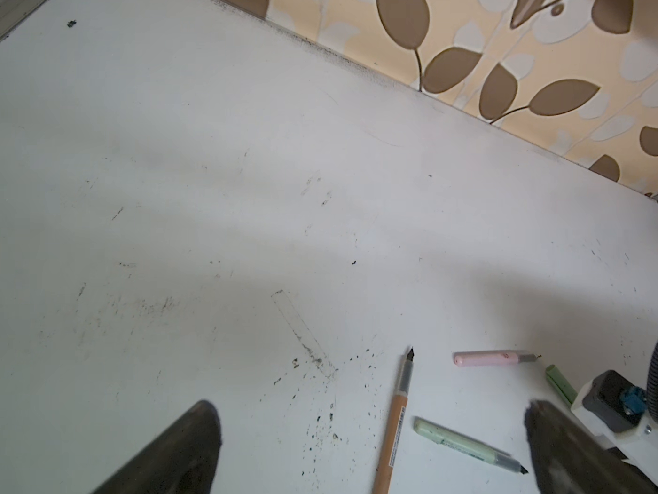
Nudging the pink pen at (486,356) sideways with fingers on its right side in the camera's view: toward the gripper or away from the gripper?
toward the gripper
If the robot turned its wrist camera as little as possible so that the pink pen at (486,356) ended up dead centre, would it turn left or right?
right
